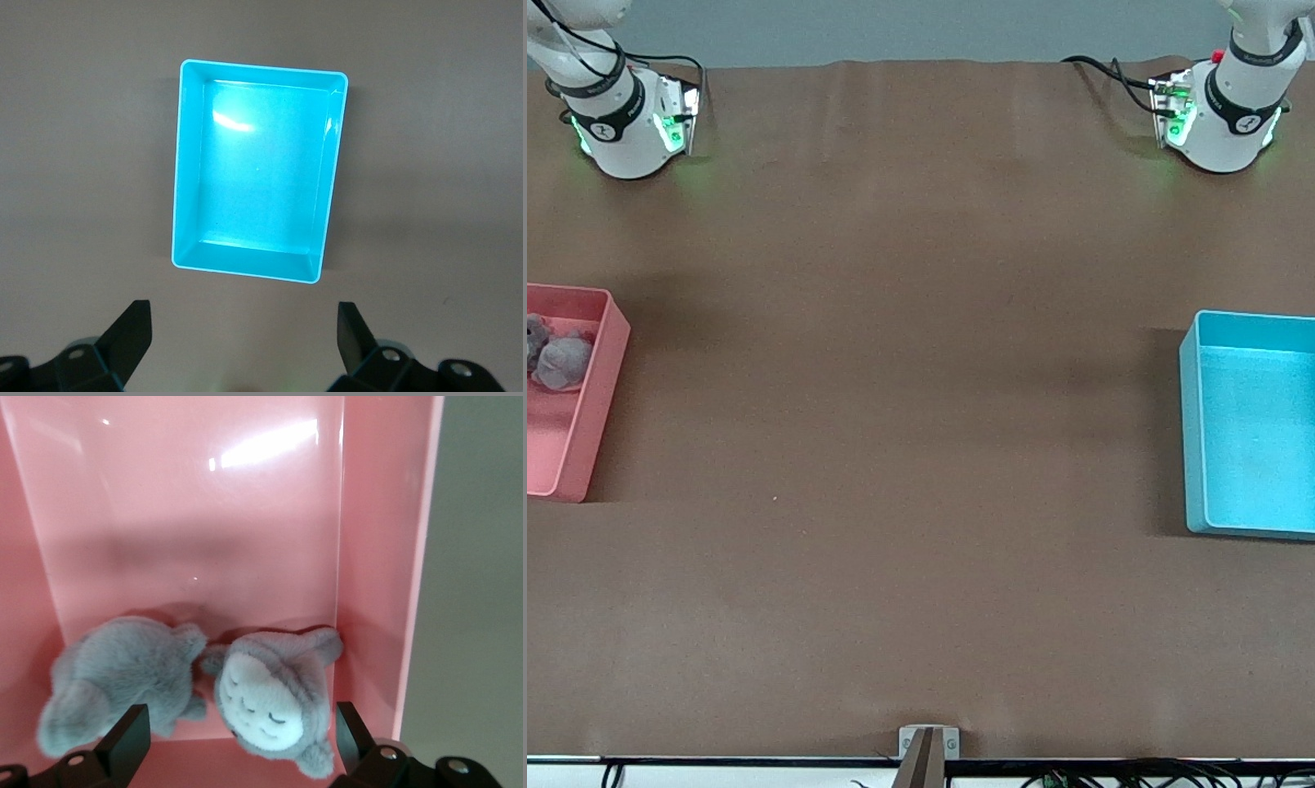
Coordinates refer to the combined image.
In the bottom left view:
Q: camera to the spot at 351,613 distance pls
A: ~0.212 metres
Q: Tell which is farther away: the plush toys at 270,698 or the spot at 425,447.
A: the plush toys at 270,698
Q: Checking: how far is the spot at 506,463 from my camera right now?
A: ~0.217 metres
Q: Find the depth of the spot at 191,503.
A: ~0.219 metres
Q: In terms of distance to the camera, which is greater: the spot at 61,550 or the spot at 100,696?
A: the spot at 61,550
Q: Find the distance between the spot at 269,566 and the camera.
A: ~0.235 metres
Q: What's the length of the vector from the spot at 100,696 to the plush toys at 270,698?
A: ~0.099 metres
